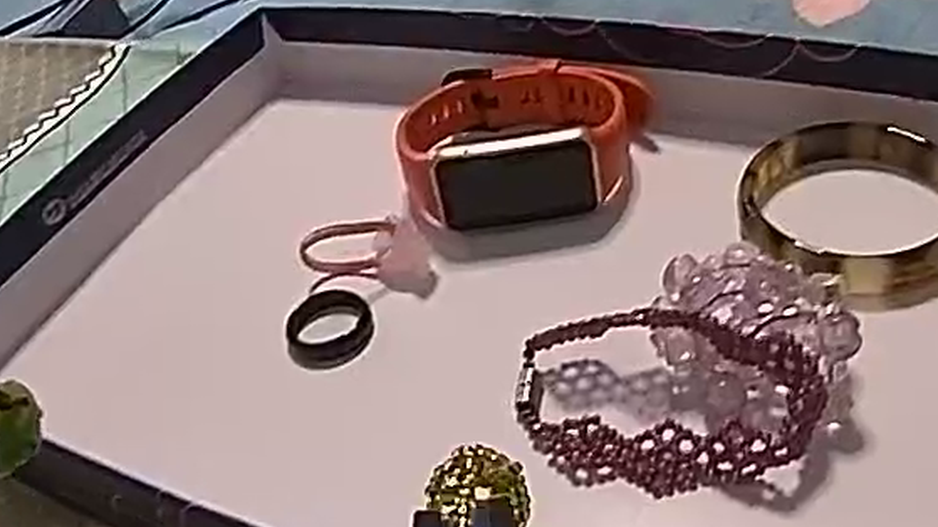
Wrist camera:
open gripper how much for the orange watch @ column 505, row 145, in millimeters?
64 millimeters
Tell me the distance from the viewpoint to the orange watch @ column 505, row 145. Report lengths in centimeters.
25.9 centimeters
